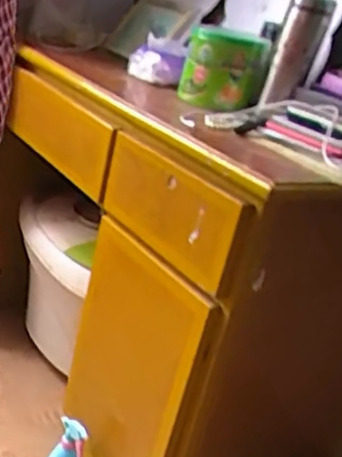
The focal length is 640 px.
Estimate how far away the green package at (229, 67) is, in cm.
114.1
